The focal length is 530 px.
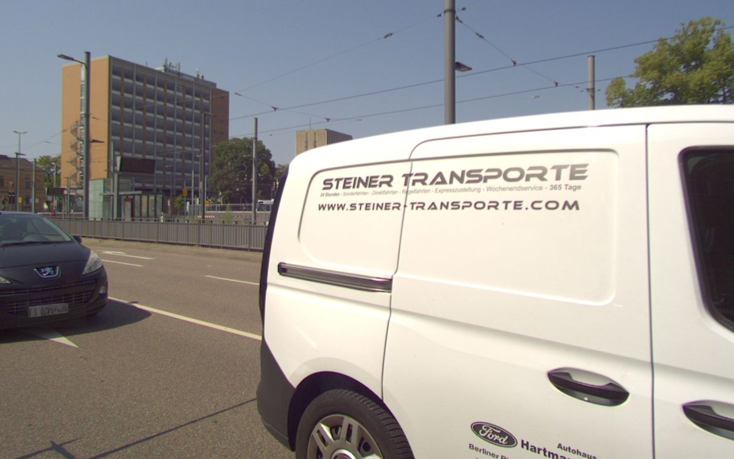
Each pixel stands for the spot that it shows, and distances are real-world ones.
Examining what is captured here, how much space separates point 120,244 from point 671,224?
22.9m

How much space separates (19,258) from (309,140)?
4950 mm

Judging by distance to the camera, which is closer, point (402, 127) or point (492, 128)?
point (492, 128)

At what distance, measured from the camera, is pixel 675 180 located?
157cm

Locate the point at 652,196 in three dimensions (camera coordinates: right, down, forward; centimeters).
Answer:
(84, -10, 159)

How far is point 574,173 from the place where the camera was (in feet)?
5.87

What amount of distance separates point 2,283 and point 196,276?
20.4 ft

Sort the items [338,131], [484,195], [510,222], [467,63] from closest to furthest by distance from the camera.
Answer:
[510,222], [484,195], [467,63], [338,131]

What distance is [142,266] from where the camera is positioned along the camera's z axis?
1393 centimetres

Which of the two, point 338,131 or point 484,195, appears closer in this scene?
point 484,195

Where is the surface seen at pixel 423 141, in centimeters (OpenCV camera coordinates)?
(23, -36, 219)

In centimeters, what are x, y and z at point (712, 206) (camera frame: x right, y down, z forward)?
(97, -6, 154)

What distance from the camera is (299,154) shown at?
269 centimetres

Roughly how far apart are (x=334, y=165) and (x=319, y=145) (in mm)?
167

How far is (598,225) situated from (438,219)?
0.55 metres

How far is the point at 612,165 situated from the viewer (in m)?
1.72

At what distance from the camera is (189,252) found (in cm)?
1814

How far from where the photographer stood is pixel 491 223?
1.83 meters

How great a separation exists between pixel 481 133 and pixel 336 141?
0.82 meters

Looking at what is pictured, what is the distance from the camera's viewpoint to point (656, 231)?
1.52m

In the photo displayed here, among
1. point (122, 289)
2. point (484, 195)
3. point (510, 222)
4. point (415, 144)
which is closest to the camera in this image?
point (510, 222)

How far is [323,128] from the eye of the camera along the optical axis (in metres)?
2.55

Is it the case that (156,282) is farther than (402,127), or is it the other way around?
(156,282)
